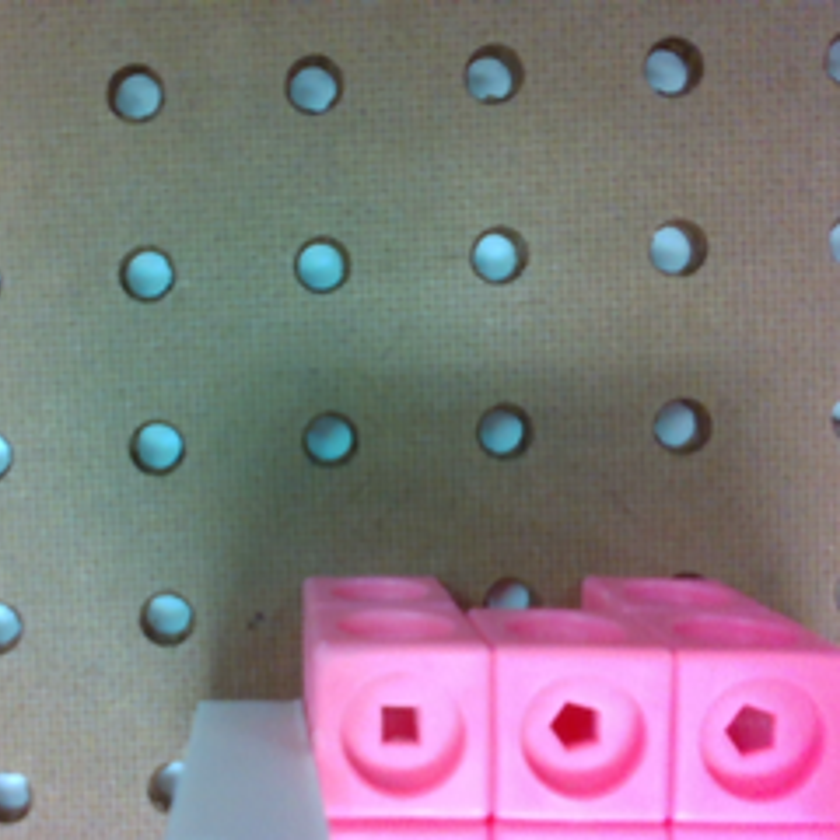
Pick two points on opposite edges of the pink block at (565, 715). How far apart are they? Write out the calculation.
True size ≈ 1.9 cm
Opposite edges: (495, 715), (670, 715)
Size in the image = 670 − 495 = 175 px
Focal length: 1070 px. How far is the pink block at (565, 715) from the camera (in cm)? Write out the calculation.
Distance from the camera = focal length × true size ÷ size in the image = 1070 × 1.9 ÷ 175 = 11.6 cm
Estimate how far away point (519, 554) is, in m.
0.157
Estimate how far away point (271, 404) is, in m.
0.156
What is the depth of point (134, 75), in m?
0.157
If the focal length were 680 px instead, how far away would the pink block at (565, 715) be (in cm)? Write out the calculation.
Distance from the camera = focal length × true size ÷ size in the image = 680 × 1.9 ÷ 175 = 7.4 cm
